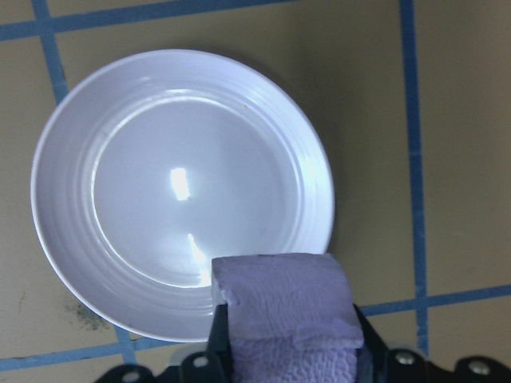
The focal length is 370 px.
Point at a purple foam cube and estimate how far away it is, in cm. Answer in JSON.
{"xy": [285, 314], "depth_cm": 13.6}
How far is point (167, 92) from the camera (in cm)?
24.5
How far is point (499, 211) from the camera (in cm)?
28.4
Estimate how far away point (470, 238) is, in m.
0.287
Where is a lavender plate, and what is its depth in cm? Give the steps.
Position in the image: (182, 191)
Opposite edges: (57, 274), (292, 100)
Span in pixels = sqrt((292 - 57)^2 + (274 - 100)^2) = 292 px
True span ≈ 19.4 cm
Depth = focal length * true span / span in pixels = 370 * 19.4 / 292 = 24.6 cm
